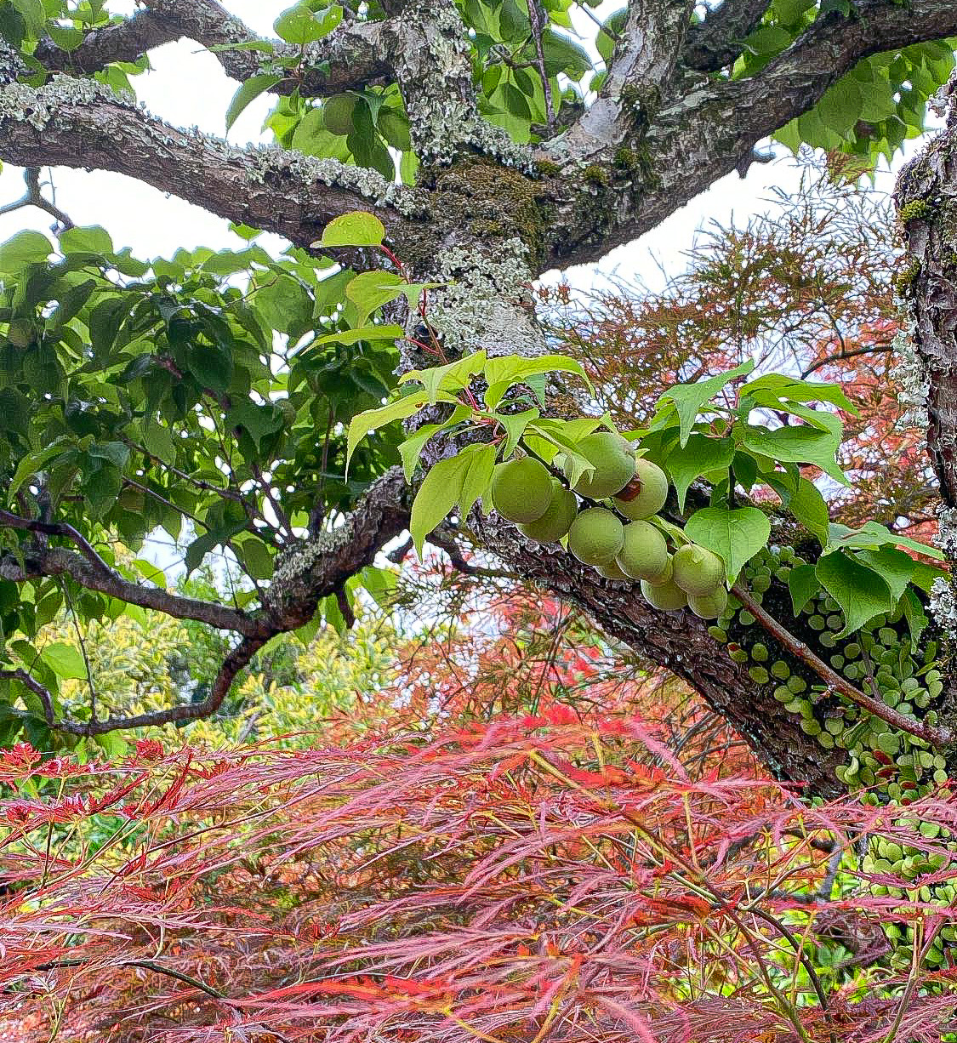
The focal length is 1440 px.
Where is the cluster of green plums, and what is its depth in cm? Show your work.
Position in the image: (606, 525)
Opposite edges: (511, 460), (726, 595)
Size in pixels = sqrt((726 - 511)^2 + (595 - 460)^2) = 254 px
Actual size ≈ 11.5 cm
Depth = focal length * actual size / size in pixels = 1440 * 11.5 / 254 = 65.2 cm
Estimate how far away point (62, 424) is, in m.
1.172
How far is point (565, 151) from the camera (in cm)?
104.5
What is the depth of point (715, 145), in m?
1.062
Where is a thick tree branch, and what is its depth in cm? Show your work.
Position in the image: (675, 655)
Opposite edges: (488, 517), (838, 783)
Size in pixels = sqrt((838 - 488)^2 + (783 - 517)^2) = 440 px
Actual size ≈ 23.8 cm
Depth = focal length * actual size / size in pixels = 1440 * 23.8 / 440 = 77.9 cm
